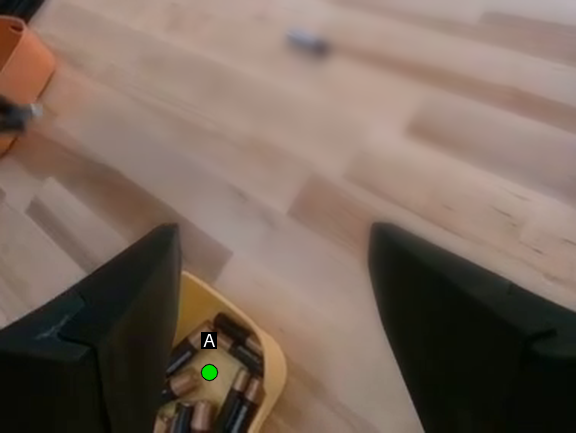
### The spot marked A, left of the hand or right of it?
left

